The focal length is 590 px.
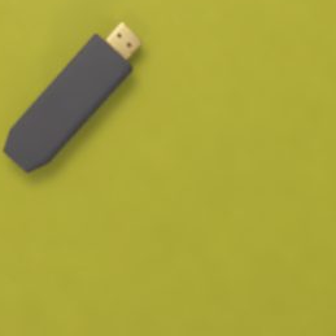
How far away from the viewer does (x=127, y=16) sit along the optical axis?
0.545 ft

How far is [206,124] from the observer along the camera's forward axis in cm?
17.0

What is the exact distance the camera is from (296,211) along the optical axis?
0.174 metres

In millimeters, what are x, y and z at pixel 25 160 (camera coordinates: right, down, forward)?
(-40, -2, 164)

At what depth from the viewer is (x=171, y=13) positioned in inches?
6.55

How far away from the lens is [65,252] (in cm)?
17.3

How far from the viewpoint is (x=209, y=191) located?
0.173 m

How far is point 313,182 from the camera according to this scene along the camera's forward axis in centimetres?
17.4

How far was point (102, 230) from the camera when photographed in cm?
17.3

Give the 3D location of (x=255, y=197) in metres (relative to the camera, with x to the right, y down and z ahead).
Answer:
(0.025, 0.009, 0.173)
